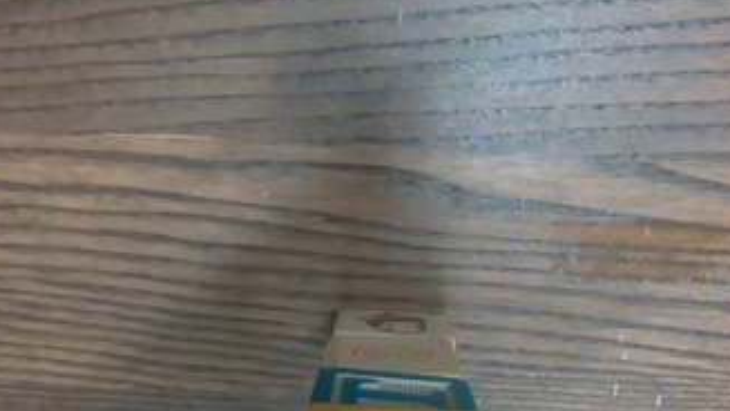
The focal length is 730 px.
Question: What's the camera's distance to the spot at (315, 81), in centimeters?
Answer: ~20.1 cm

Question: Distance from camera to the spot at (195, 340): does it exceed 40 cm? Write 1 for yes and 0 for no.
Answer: 0

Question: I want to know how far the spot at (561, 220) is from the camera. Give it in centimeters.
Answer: ~20.1 cm

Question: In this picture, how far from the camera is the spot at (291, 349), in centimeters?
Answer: ~20.5 cm

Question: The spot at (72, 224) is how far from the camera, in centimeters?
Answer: ~20.5 cm

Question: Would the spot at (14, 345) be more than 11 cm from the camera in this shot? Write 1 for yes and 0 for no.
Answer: 1

